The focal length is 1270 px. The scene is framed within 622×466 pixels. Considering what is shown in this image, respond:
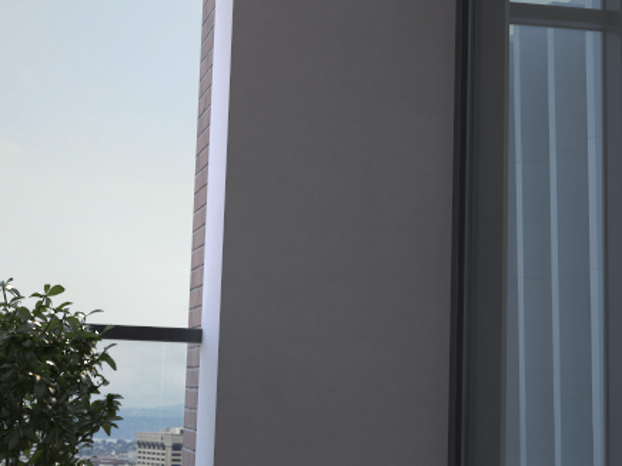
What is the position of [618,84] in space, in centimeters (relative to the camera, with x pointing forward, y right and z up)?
(326, 79, 38)

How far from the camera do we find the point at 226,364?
406 centimetres

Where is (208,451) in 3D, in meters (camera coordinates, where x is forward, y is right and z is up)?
(4.10, -0.33, -0.71)

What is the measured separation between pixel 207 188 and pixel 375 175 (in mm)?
620

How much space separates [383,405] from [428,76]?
1133 millimetres

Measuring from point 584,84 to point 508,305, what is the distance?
76 cm

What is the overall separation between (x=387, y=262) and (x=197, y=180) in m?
0.87

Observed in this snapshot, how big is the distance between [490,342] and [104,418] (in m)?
1.22

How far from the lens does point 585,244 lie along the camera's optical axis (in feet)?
11.1

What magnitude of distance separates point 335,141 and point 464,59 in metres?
0.53

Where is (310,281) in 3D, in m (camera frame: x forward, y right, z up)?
(4.16, 0.00, -0.16)

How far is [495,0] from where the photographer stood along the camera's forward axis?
4111 millimetres

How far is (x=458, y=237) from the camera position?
13.9 ft

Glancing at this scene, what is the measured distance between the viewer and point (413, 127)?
14.1 feet

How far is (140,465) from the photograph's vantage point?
4296 millimetres

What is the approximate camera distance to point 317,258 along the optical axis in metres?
4.18

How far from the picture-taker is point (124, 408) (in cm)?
430

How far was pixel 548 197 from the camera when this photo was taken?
3.63m
